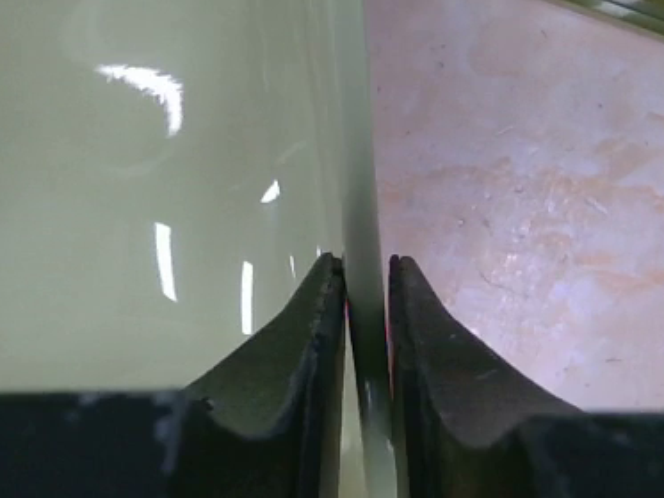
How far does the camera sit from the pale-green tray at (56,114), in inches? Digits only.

8.8

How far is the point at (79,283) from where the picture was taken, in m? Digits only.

0.241

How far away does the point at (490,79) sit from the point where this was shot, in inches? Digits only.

9.4

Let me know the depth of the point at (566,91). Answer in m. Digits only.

0.241

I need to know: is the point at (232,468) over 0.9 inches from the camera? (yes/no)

yes

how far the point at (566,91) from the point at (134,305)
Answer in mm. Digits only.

169

